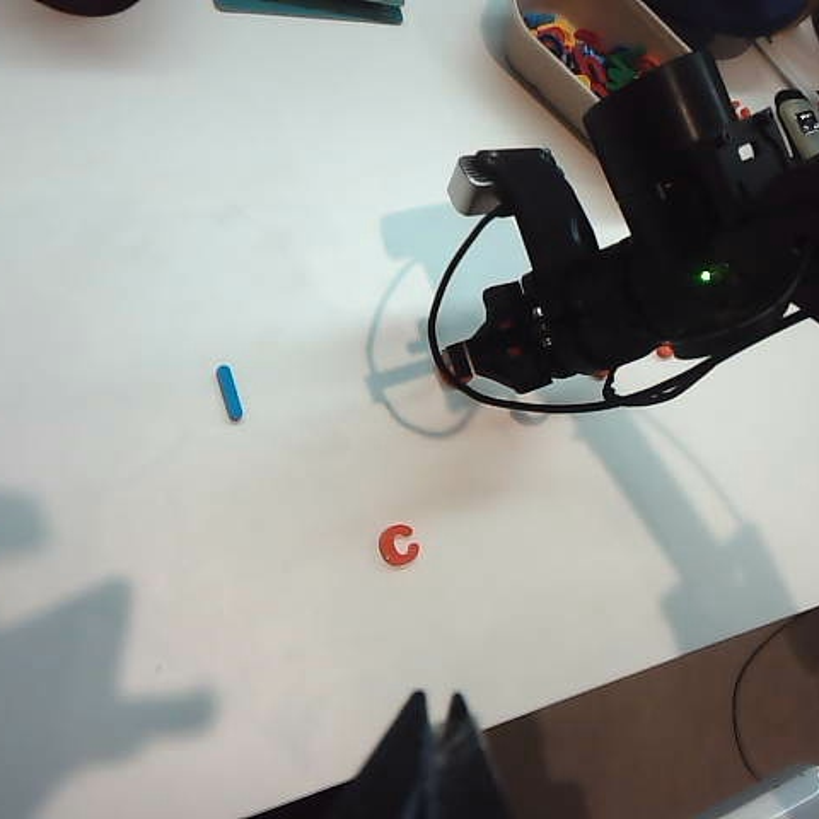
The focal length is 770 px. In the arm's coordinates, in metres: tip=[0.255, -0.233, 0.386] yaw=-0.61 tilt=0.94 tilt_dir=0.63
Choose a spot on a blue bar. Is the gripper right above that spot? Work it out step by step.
Blue bar: pixel (229, 389)
Where the gripper would land: (206, 707)
Offset right in the image ≈ -0.015 m, after correcting for the viewing angle (in raw pixels, the point is right of the landing spot)
Offset up in the image ≈ 0.166 m
Image right, in the arm's axes = (cos(yaw), sin(yaw)) = (cos(-0.61), sin(-0.61)) = (0.820, -0.573)
Image up, in the arm's axes = (-sin(yaw), cos(yaw)) = (0.573, 0.820)
Move = offset right · image right + offset up · image up = -0.015 · (0.820, -0.573) + 0.166 · (0.573, 0.820) = (0.083, 0.145) m
New position = tip + move = (0.255, -0.233) + (0.083, 0.145) = (0.338, -0.088) m
Distance to move = √(0.083² + 0.145²) = 0.167 m
Lined up (within 0.02 m)? 0.167 ≥ 0.02, so no
